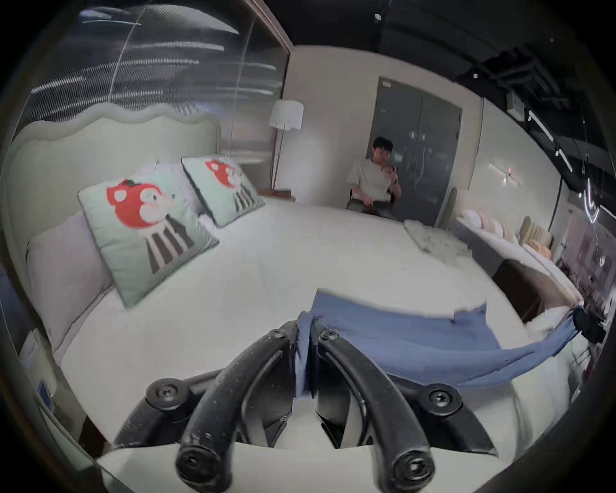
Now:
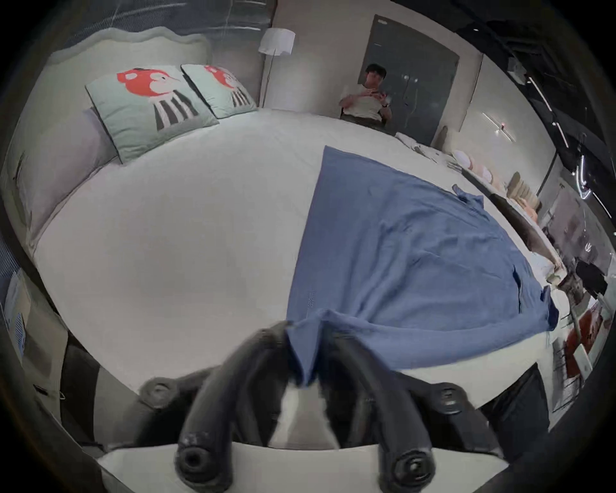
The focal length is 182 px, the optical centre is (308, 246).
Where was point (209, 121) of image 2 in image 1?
[207, 245]
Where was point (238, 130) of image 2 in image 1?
[233, 269]
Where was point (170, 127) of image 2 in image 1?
[165, 267]
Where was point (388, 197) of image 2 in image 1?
hidden
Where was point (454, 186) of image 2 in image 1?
[455, 316]
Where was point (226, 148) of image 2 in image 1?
[217, 318]
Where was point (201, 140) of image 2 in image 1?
[195, 288]
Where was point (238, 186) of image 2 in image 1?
hidden
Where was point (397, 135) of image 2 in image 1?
[405, 226]
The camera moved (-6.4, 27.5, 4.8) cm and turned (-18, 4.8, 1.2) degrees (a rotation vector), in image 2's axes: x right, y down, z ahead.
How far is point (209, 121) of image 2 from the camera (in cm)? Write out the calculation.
Match in image 1: (207, 245)
Lens distortion: too large to triangulate
Depth ≈ 49.0 cm
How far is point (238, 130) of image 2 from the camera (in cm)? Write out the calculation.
Match in image 1: (233, 269)
Lens distortion: too large to triangulate
Depth ≈ 47.4 cm
